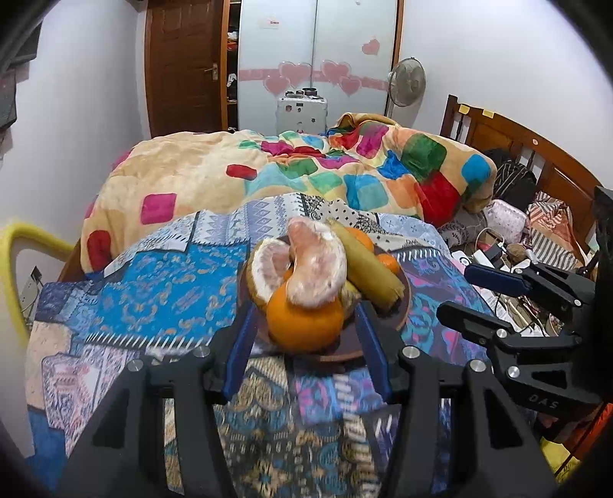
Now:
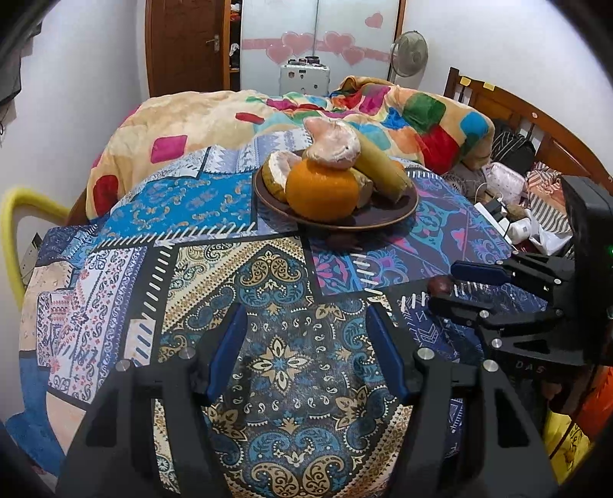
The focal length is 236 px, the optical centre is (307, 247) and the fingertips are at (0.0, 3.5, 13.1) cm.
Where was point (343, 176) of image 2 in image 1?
[325, 313]
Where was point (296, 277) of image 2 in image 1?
[278, 405]
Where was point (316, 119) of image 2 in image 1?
[300, 222]
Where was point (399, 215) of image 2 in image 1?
[387, 329]
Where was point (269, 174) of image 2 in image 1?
[252, 283]
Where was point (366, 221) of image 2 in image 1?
[351, 345]
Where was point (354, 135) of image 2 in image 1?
[340, 257]
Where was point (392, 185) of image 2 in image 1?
[383, 296]
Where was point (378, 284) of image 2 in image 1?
[356, 409]
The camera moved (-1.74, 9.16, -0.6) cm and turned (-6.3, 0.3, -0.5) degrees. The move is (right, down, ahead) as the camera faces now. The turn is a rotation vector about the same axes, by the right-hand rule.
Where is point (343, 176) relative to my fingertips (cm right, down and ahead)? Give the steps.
Match in image 1: (325, 313)
Lens distortion: small
Without the rotation = (325, 313) rotated by (6.3, -0.3, 0.5) degrees = (323, 286)
Shift in y = 286 - 176 = 110 px
Pixels from centre = 286 - 247 = 39 px
Depth = (focal length * move down - pixels from centre * move ahead) / shift = (236 * 9.16 - 39 * (-0.6)) / 110 = (2161.76 - (-23.4)) / 110 = 2185.16 / 110 = 19.9 cm
Right of the camera ≈ 3.2 cm
Down from the camera ≈ -6.2 cm
From the fingertips = (right, down, depth) - fingertips = (3.2, -6.2, 19.9) - (0.0, 3.5, 13.1) = (3.2, -9.7, 6.8) cm
Would the fingertips close on that exact spot? no
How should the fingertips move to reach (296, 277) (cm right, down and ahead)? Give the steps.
Match in image 1: (278, 405)
Lens distortion: too large to triangulate
Depth ≈ 18.8 cm
Right of the camera = (x - centre x) * depth / focal length = (296 - 307) * 18.8 / 236 = -0.9 cm
Down from the camera = (y - centre y) * depth / focal length = (277 - 247) * 18.8 / 236 = 2.4 cm
From the fingertips = (right, down, depth) - fingertips = (-0.9, 2.4, 18.8) - (0.0, 3.5, 13.1) = (-0.9, -1.1, 5.7) cm
Would the fingertips close on that exact spot? no
